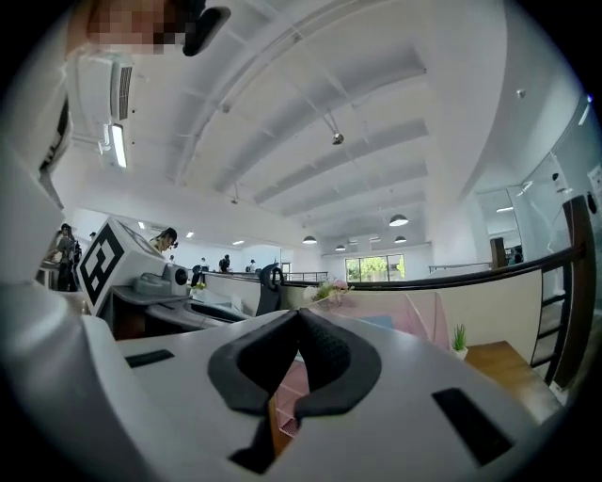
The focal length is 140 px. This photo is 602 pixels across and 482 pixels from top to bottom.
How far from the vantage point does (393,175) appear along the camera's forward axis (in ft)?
11.140

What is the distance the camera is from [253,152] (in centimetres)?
284.9

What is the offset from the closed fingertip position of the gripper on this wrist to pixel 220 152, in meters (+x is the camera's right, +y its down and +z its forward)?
(-1.782, -2.016, 2.607)

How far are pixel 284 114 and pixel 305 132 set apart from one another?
21.93 inches

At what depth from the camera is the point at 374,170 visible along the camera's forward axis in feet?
10.965

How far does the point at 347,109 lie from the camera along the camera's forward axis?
1840 mm

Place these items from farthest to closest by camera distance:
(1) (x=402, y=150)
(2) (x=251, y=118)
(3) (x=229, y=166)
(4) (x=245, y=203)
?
(4) (x=245, y=203), (3) (x=229, y=166), (1) (x=402, y=150), (2) (x=251, y=118)

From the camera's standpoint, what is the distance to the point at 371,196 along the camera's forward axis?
168.08 inches

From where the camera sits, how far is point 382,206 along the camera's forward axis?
15.067ft

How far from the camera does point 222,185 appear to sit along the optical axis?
3.959 metres

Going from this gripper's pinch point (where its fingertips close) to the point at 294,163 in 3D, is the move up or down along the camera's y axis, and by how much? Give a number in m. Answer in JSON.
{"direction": "up", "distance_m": 1.949}

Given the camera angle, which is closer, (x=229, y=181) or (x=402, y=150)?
(x=402, y=150)

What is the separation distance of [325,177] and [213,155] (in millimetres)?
2950

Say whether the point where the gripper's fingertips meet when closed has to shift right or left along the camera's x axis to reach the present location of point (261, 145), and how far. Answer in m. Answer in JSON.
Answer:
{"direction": "left", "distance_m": 0.789}

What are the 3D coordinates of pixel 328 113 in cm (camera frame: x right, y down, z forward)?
(50.1, -209.8, 191.5)

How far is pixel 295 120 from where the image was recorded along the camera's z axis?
2116 millimetres

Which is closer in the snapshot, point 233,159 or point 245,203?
point 233,159

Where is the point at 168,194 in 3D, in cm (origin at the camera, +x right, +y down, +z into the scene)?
(-410.8, -137.7, 344.9)

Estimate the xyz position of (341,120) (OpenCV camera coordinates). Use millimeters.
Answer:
(782, -2134, 2102)

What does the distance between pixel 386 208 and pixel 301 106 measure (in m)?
4.242

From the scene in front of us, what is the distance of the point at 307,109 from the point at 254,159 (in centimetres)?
165.8

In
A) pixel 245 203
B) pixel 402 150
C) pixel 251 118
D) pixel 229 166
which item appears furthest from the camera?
pixel 245 203

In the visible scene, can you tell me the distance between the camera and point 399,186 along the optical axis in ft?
11.958

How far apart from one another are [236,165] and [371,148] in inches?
127.73

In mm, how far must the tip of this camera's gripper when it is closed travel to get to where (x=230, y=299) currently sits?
1623

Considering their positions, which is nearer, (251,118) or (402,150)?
(251,118)

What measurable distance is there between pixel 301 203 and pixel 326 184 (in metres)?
1.399
